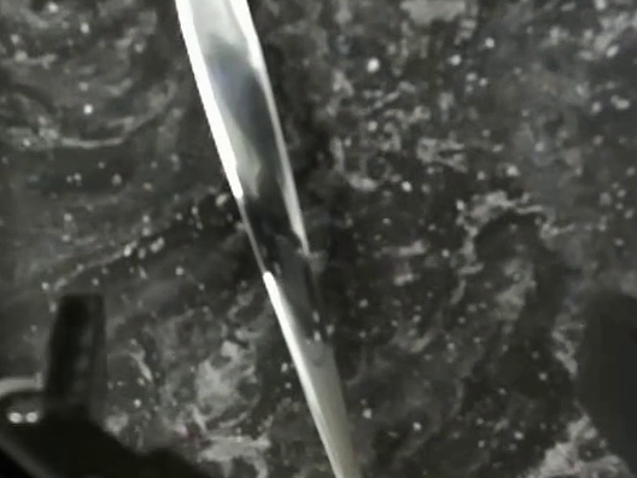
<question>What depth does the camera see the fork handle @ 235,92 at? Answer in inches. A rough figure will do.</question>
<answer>Depth: 6 in.</answer>
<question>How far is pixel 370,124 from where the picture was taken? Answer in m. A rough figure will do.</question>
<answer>Close to 0.17 m.</answer>
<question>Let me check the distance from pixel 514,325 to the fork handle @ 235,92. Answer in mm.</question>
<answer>Somewhere around 72 mm.</answer>
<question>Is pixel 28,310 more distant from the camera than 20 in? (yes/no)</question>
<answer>no</answer>
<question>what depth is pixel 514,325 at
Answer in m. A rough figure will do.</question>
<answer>Close to 0.18 m.</answer>
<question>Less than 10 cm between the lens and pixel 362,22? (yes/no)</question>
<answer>no</answer>
